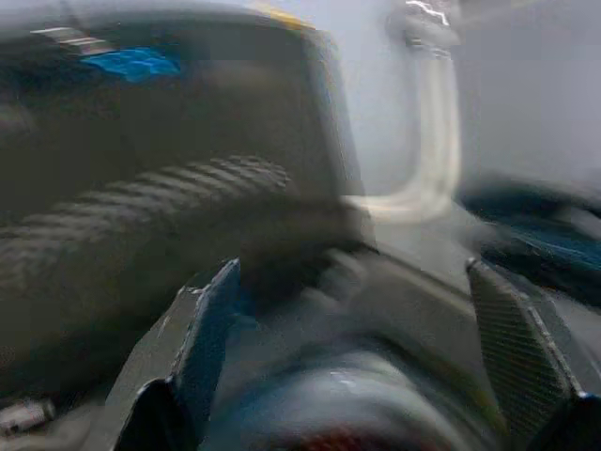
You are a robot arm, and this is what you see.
What is the distance between the camera and pixel column 30, row 319 in centimetres? Answer in a sentence.
Answer: Pixel column 30, row 319 is at a depth of 31 cm.
quick check: pixel column 480, row 265 or pixel column 422, row 83 closer to cam? Answer in a sentence.
Answer: Out of pixel column 480, row 265 and pixel column 422, row 83, closest to the camera is pixel column 480, row 265.
If you stretched a string from pixel column 480, row 265 straight to pixel column 429, row 80, how long would it be in centimetres? Answer in a sentence.
Answer: Pixel column 429, row 80 lies at a distance from pixel column 480, row 265 of about 55 cm.
